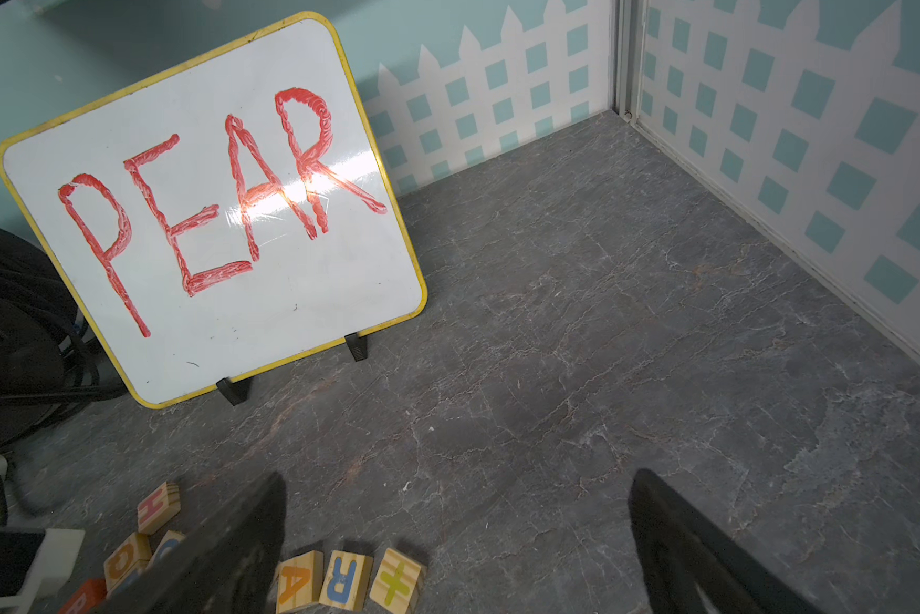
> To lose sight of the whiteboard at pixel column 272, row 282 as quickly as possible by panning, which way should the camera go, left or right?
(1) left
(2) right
(2)
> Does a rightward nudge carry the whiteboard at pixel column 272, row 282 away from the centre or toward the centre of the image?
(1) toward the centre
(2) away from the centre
(1)
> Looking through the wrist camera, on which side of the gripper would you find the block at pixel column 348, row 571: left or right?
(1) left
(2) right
(1)
